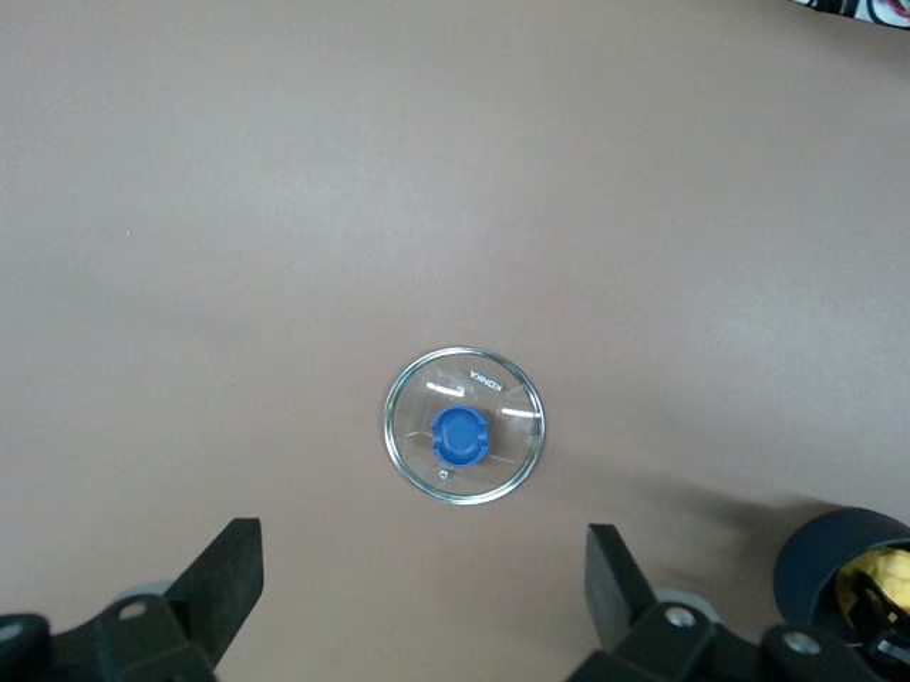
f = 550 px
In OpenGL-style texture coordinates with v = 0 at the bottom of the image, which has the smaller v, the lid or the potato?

the potato

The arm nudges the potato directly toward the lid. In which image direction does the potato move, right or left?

left

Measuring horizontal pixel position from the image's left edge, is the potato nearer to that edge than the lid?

no

